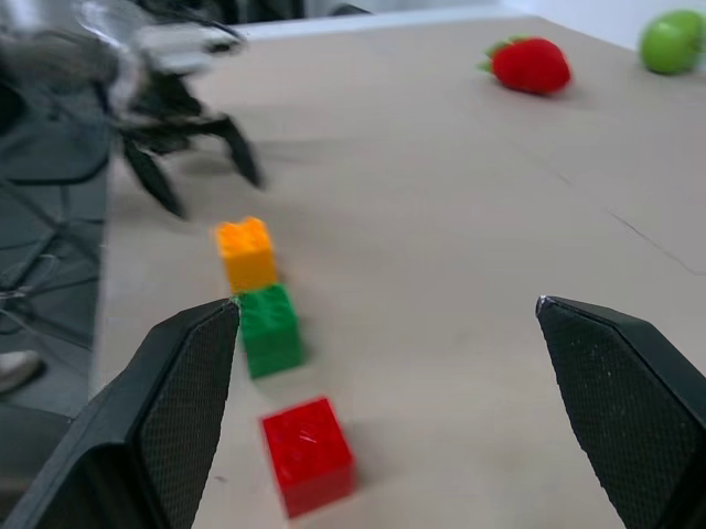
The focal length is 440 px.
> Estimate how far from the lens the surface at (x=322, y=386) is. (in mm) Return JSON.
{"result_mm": 222}
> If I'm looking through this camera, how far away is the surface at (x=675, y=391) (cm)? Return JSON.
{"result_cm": 6.1}
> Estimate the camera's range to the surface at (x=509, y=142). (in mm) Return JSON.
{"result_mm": 429}
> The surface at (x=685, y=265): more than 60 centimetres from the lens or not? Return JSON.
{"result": false}
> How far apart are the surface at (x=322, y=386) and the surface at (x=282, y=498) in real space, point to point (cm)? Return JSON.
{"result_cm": 6.8}
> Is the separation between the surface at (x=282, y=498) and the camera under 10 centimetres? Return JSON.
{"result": false}
